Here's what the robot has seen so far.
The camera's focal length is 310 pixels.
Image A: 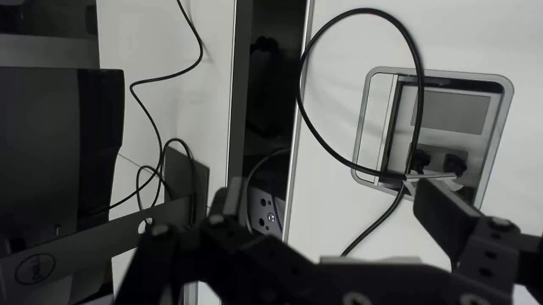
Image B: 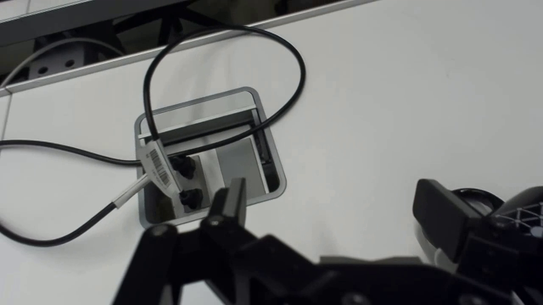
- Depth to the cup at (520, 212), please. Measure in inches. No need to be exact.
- 9 inches.
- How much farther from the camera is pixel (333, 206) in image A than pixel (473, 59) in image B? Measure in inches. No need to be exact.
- 3 inches.
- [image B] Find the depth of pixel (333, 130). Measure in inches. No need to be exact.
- 14 inches.
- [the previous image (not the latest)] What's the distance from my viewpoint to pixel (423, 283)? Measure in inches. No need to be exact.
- 3 inches.
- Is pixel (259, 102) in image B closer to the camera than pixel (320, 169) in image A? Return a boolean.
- True
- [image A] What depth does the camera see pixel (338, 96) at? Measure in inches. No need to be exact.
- 18 inches.
